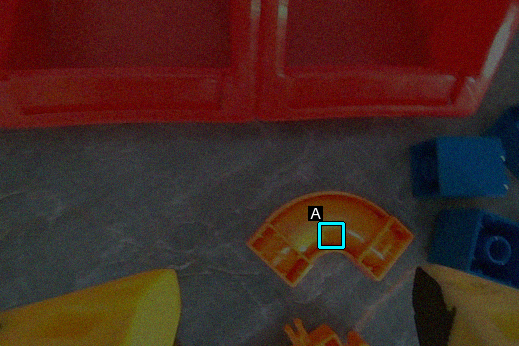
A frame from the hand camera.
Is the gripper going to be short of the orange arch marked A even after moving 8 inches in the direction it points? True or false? False
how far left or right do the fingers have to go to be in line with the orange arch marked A Right 0.8 inches
